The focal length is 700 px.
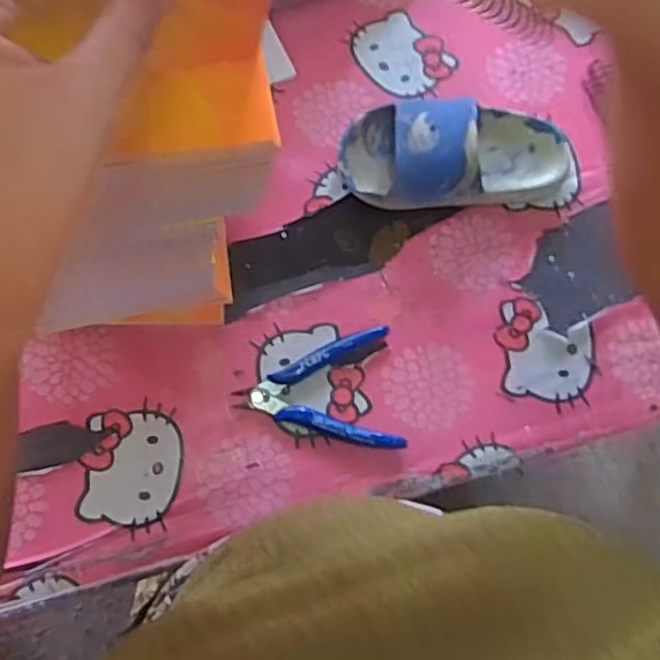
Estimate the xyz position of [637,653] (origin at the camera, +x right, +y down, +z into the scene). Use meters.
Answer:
(0.085, 0.091, 0.219)

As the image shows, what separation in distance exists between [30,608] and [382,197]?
0.39m

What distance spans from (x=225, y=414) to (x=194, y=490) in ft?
0.19

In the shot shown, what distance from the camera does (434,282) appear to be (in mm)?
555

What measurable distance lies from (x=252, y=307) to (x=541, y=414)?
227 millimetres

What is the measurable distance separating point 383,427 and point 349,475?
1.69 inches

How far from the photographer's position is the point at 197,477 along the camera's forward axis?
0.50 metres

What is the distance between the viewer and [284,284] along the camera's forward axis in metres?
0.54

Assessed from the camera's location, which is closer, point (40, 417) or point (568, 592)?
point (568, 592)

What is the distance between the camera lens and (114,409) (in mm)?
497

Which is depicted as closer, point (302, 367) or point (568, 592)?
point (568, 592)

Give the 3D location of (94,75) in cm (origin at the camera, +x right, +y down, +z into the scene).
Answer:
(-6.6, -7.1, 18.5)

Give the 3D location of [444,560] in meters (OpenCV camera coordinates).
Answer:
(0.038, 0.079, 0.256)

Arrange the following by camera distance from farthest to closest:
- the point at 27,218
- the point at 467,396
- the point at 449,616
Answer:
the point at 467,396
the point at 449,616
the point at 27,218

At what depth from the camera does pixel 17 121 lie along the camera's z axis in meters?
0.17

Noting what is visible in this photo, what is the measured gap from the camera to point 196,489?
0.49 m

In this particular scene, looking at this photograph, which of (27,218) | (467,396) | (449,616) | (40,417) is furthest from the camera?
(467,396)

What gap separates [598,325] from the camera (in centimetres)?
56.4

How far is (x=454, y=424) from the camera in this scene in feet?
1.75

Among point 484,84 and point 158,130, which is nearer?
point 158,130

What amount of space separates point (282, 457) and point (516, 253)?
244 millimetres

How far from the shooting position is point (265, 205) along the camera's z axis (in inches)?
21.59

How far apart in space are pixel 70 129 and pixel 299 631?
17.5cm
